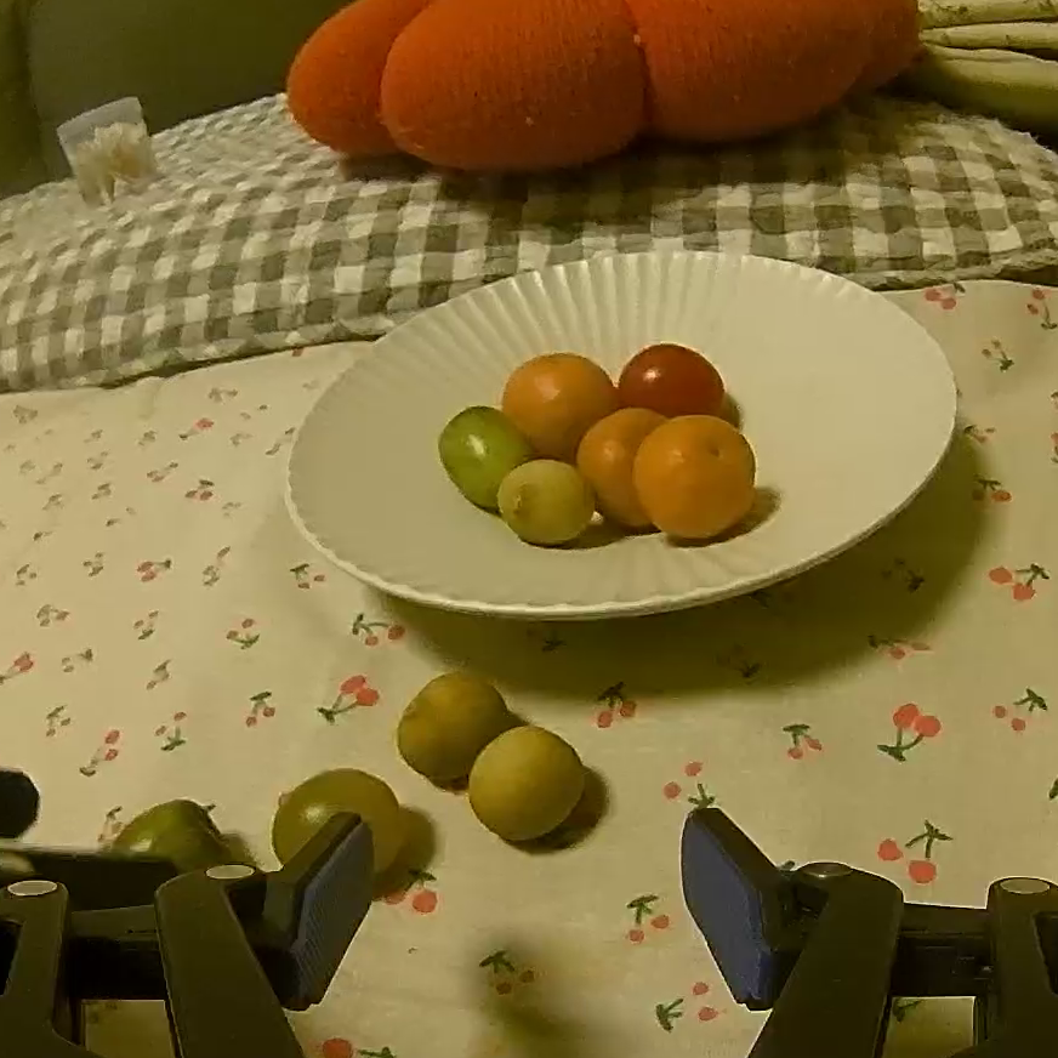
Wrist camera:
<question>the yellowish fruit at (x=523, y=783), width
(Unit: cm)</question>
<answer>That'd be about 2.7 centimetres.</answer>
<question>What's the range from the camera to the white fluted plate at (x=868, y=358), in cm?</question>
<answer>Its depth is about 28.3 centimetres.</answer>
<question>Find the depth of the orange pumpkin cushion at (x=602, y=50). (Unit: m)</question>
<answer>Depth: 0.343 metres.</answer>
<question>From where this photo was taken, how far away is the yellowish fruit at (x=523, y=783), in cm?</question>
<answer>I'd say 20.1 centimetres.</answer>
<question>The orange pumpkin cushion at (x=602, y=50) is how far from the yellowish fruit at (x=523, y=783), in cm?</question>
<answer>About 32.2 centimetres, straight-line.</answer>
